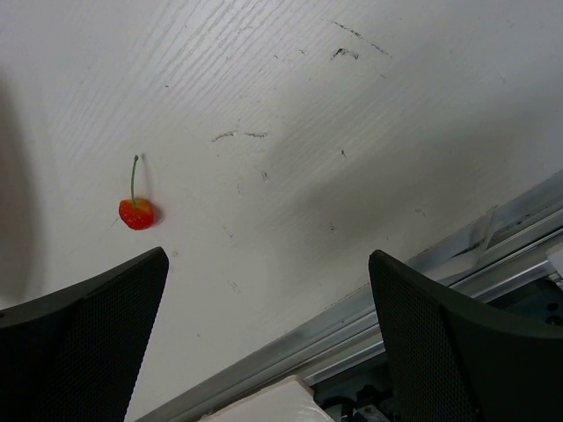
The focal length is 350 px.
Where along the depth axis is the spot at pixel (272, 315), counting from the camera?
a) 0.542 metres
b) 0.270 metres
b)
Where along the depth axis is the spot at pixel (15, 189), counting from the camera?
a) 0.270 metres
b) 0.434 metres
a)
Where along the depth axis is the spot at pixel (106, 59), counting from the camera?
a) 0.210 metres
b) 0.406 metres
a)
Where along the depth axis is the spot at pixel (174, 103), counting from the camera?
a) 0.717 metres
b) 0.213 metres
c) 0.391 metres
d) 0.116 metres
b)
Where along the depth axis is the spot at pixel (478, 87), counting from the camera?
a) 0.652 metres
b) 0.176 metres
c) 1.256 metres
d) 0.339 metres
b)
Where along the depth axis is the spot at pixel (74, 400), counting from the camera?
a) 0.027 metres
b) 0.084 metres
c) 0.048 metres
b)
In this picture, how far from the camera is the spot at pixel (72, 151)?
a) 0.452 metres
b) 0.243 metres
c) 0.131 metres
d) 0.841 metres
b)
